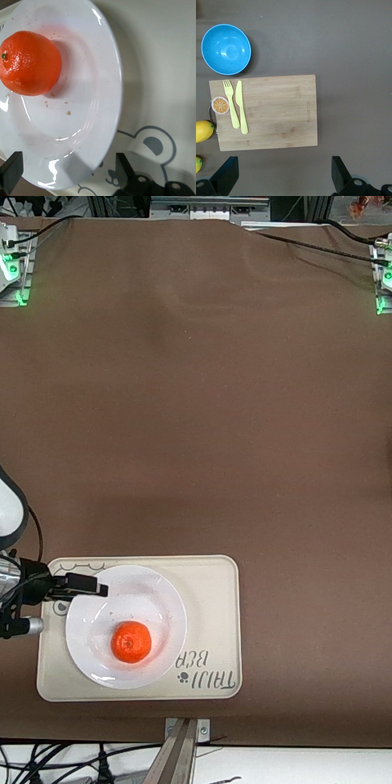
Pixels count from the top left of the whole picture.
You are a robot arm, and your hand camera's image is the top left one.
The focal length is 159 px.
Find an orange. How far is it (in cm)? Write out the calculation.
Position in the image: (29, 63)
Edge pixels: (24, 95), (33, 32)
Span in pixels = √((33 − 24)² + (95 − 32)²) = 64 px
Real span ≈ 7.0 cm
Distance = focal length × real span / span in pixels = 159 × 7.0 / 64 = 17.4 cm
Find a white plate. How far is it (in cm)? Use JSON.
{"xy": [88, 102], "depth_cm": 17.6}
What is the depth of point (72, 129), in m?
0.185
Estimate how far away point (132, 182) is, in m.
0.101
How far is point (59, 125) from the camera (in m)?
0.200
